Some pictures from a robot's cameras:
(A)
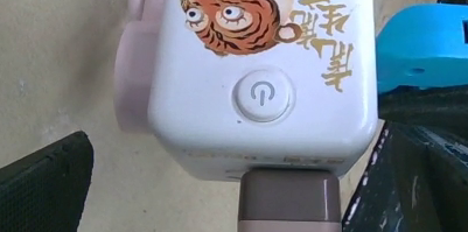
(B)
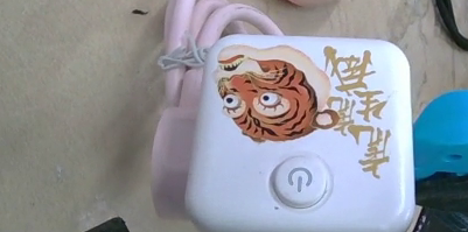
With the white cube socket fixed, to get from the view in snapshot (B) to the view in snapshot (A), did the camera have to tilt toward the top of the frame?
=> no
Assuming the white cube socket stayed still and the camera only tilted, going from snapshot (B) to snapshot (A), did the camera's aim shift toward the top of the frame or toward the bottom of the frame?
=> toward the bottom of the frame
